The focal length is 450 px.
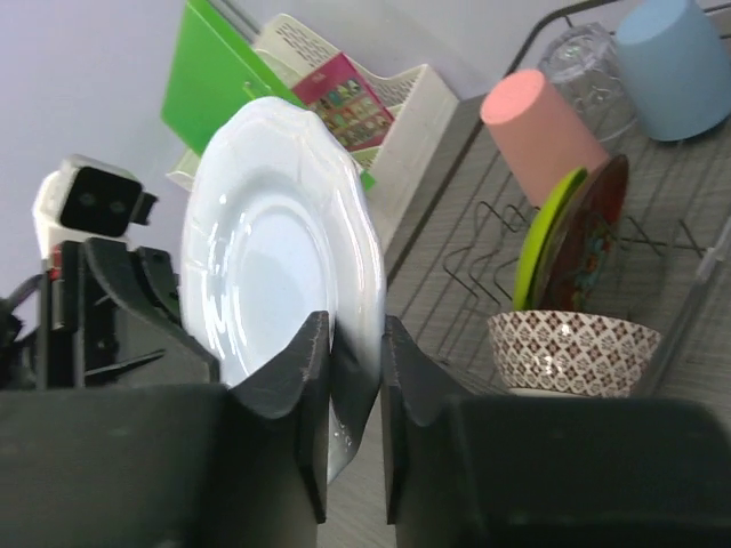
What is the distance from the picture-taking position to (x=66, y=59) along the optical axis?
63.5cm

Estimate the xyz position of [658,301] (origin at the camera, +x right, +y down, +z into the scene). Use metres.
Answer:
(0.240, 0.023, 0.365)

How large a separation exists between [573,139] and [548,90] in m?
0.052

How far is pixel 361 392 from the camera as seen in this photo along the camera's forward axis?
0.127 meters

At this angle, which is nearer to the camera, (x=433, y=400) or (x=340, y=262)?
(x=433, y=400)

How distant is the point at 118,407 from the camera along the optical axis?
3.3cm

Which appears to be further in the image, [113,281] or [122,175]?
[122,175]

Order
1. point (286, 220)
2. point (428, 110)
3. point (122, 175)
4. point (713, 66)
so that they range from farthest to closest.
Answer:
point (428, 110)
point (713, 66)
point (122, 175)
point (286, 220)

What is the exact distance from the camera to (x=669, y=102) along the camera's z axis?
0.374m

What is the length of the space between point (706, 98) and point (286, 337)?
403 mm

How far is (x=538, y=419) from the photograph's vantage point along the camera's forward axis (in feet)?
0.107

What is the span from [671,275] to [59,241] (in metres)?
0.451

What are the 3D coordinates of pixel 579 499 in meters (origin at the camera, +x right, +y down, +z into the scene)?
(0.014, 0.015, 0.029)

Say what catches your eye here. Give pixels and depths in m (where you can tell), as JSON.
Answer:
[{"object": "clear glass", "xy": [578, 51]}, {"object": "yellow-green plate", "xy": [544, 234], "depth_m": 0.306}, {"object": "pink cup", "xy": [541, 121], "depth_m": 0.375}, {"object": "red patterned plate", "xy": [595, 241], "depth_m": 0.352}, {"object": "light blue cup", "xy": [675, 64], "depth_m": 0.349}]

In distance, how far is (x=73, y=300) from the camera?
0.239 metres

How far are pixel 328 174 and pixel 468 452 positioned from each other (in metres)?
0.114

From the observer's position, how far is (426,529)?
56mm

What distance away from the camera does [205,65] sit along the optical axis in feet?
1.887
